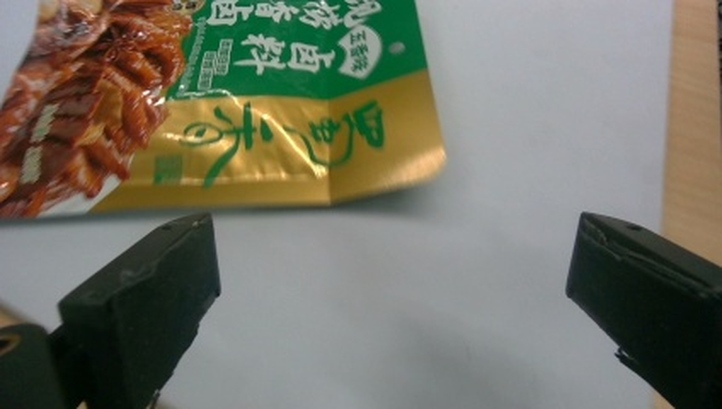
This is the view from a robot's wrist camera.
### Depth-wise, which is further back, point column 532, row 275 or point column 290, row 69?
point column 290, row 69

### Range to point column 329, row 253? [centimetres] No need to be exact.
16

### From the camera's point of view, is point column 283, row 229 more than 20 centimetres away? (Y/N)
N

